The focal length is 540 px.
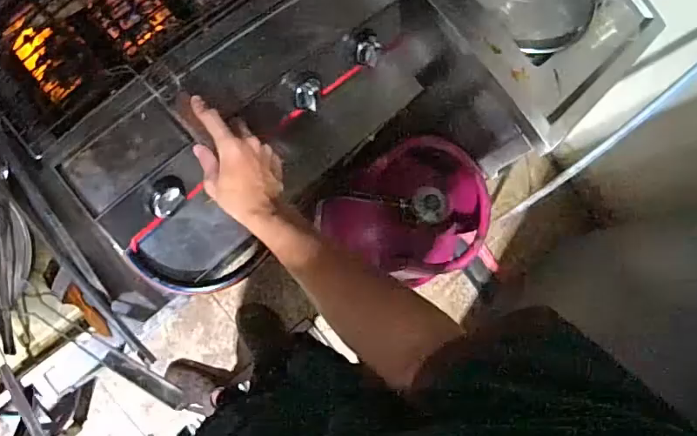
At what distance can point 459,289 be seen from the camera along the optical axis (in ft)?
5.110

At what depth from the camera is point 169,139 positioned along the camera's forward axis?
0.641 metres

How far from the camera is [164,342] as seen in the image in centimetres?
133.1

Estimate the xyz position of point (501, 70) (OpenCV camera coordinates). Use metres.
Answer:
(0.259, -0.240, 0.837)

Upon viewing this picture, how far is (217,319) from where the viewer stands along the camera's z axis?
139.2 centimetres

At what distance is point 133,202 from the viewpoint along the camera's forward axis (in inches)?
25.22

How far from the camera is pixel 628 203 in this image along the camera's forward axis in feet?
5.069

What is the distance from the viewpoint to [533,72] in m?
0.855

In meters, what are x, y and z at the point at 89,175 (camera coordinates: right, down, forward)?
(-0.314, -0.056, 0.600)

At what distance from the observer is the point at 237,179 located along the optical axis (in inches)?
22.11

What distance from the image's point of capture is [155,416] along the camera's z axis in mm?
1305
